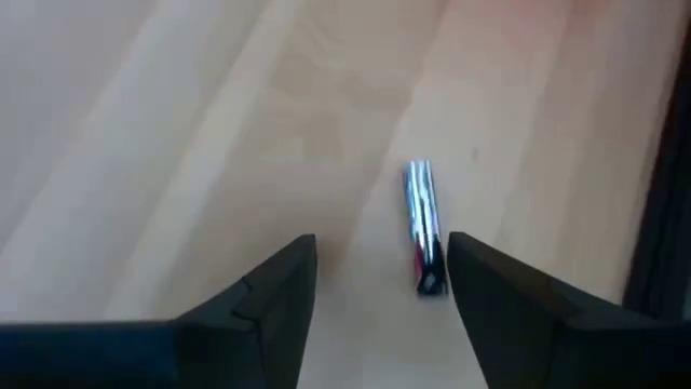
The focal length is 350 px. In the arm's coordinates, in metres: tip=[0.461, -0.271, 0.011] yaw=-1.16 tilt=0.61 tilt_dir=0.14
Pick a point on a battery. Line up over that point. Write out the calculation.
Battery: pixel (422, 225)
Spot straight below the gripper: (370, 254)
Offset right in the picture ≈ 0.017 m
Offset up in the picture ≈ 0.009 m
Picture right, in the arm's axes = (cos(yaw), sin(yaw)) = (cos(-1.16), sin(-1.16)) = (0.399, -0.917)
Picture up, in the arm's axes = (-sin(yaw), cos(yaw)) = (0.917, 0.399)
Move = offset right × picture right + offset up × picture up = 0.017 × (0.399, -0.917) + 0.009 × (0.917, 0.399) = (0.015, -0.012) m
Target = tip + move = (0.461, -0.271) + (0.015, -0.012) = (0.476, -0.283) m
Distance to move = √(0.015² + (-0.012)²) = 0.019 m
Lined up before moving (within 0.02 m)? 0.019 < 0.02, so yes
